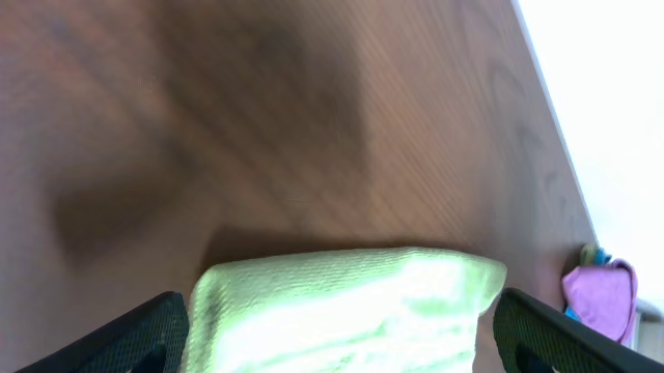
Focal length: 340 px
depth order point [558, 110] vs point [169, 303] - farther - Point [558, 110].
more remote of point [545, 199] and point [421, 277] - Point [545, 199].
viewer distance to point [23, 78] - 11.0 cm.
